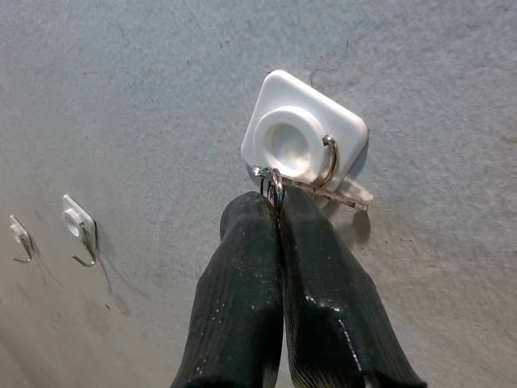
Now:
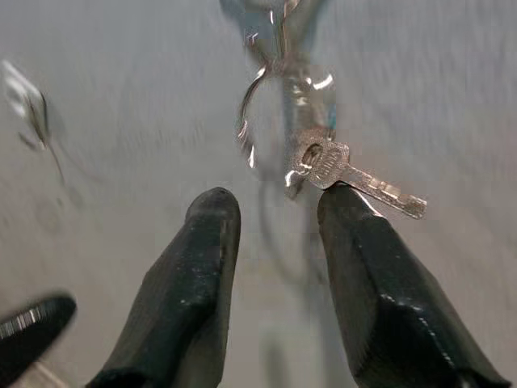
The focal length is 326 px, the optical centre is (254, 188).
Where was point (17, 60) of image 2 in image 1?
[74, 193]
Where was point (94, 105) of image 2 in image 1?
[138, 234]
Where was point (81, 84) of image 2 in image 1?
[128, 217]
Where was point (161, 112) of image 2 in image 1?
[199, 249]
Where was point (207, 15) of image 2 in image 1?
[235, 182]
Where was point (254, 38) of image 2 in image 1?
moved
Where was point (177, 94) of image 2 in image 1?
[212, 236]
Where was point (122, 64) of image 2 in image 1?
[162, 207]
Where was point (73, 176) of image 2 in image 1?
[120, 287]
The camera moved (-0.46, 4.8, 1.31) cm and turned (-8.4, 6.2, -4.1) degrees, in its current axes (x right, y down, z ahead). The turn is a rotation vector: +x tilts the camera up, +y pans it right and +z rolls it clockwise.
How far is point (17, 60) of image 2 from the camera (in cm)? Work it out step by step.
In image 1: (74, 193)
Lens distortion: small
Without the rotation = (74, 193) rotated by (8.4, -6.2, 4.1) degrees = (24, 128)
Shift in y = 128 - 60 = 68 px
Pixels from centre = 128 - 188 = -60 px
Depth = (focal length × move down - pixels from centre × move ahead) / shift = (326 × 4.8 - (-60) × 1.31) / 68 = (1564.8 - (-78.6)) / 68 = 1643.4 / 68 = 24.2 cm
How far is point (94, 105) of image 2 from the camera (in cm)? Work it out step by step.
In image 1: (138, 234)
Lens distortion: small
Without the rotation = (138, 234) rotated by (8.4, -6.2, 4.1) degrees = (96, 177)
Shift in y = 177 - 105 = 72 px
Pixels from centre = 177 - 188 = -11 px
Depth = (focal length × move down - pixels from centre × move ahead) / shift = (326 × 4.8 - (-11) × 1.31) / 72 = (1564.8 - (-14.41)) / 72 = 1579.21 / 72 = 21.9 cm
